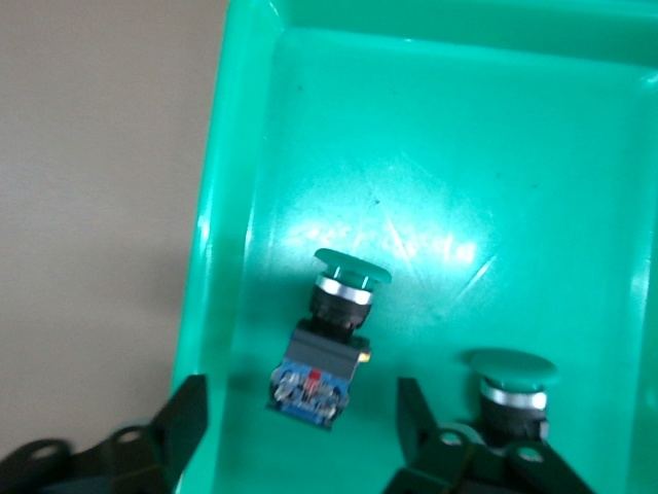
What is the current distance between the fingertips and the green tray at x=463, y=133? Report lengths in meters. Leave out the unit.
0.156
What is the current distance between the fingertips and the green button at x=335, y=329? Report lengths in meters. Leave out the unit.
0.034
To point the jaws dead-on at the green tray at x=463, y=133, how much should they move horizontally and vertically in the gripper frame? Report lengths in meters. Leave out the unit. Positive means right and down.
0.083, -0.116
